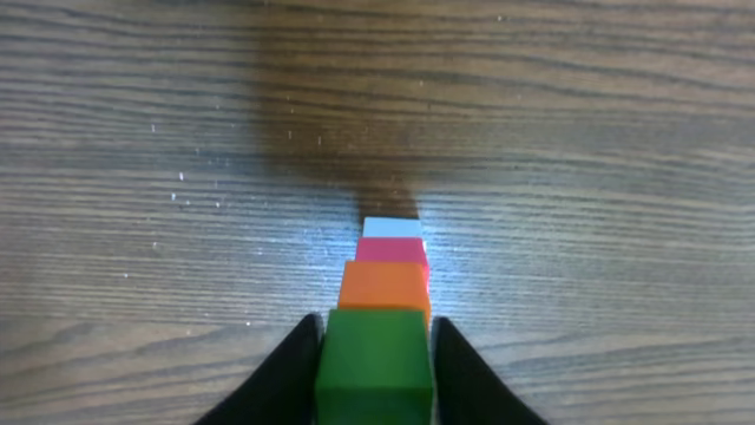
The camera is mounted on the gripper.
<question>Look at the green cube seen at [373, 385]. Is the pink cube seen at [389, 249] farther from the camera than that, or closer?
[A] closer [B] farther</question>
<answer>B</answer>
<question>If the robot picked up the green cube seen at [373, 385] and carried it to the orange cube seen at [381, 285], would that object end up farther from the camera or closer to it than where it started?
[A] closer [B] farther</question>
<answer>B</answer>
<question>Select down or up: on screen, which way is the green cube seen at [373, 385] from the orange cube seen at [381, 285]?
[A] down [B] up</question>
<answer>A</answer>
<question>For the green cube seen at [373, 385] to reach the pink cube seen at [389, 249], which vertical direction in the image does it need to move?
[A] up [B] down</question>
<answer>A</answer>
